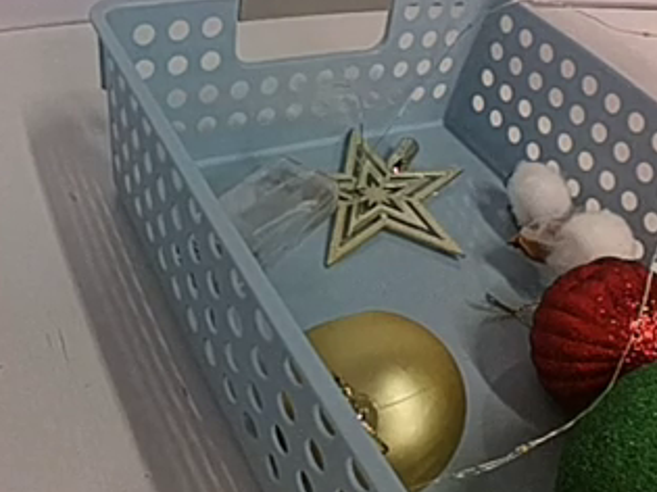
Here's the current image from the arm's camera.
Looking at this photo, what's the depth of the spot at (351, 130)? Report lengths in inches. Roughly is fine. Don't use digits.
Fourteen inches.
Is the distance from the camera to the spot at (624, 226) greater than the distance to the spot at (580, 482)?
Yes.
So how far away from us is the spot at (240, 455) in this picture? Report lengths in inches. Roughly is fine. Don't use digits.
Nine inches.
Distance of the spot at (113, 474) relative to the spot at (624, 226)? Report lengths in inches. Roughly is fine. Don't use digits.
Eight inches.
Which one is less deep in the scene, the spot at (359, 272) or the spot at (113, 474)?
The spot at (113, 474).
